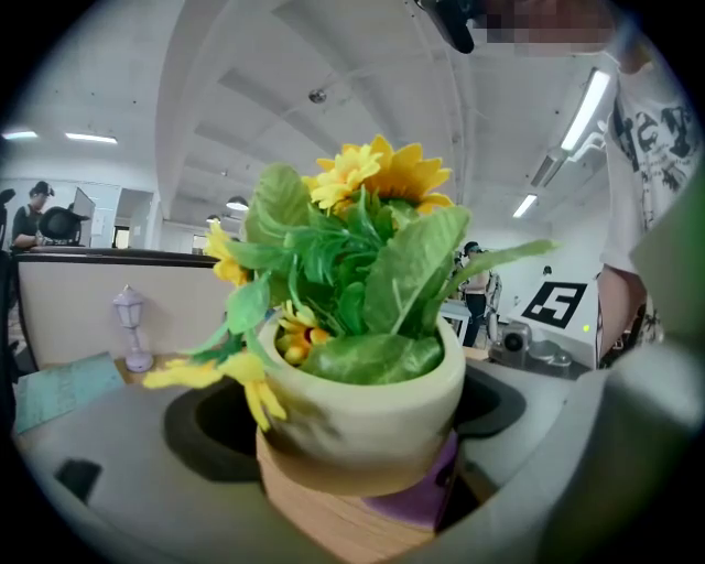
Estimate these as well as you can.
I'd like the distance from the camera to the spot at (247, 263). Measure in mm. From the viewpoint of this photo, the spot at (247, 263) is 84 millimetres away.
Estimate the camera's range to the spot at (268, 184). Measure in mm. As far as I can tell, the spot at (268, 184) is 89 millimetres from the camera.
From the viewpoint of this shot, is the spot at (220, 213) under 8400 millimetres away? Yes.
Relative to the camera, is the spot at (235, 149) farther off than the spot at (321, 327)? Yes.
